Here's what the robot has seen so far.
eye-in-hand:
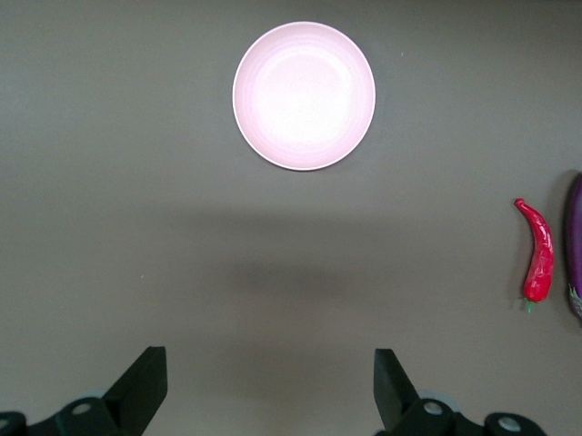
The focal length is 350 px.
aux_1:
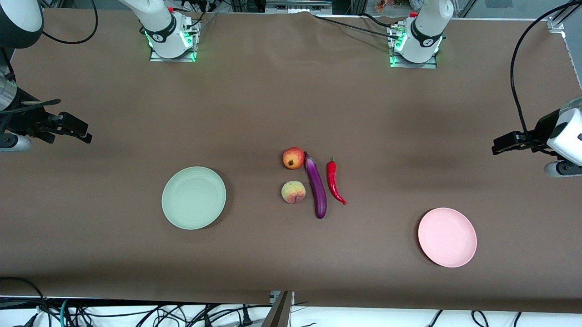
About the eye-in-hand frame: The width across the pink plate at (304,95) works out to 8 in.
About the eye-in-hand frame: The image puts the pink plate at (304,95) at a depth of 20 in.
